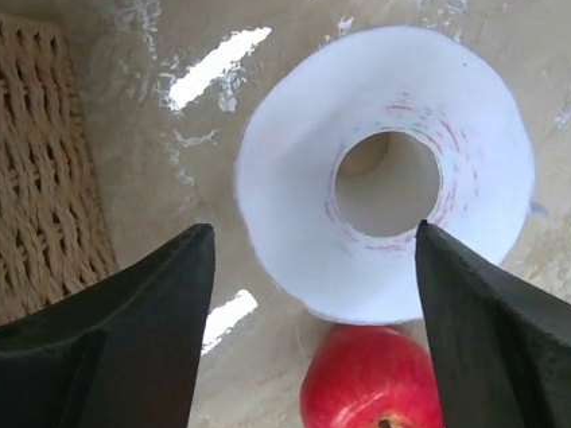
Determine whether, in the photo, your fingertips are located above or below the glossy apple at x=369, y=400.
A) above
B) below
A
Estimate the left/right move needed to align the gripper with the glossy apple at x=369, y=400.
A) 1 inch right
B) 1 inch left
A
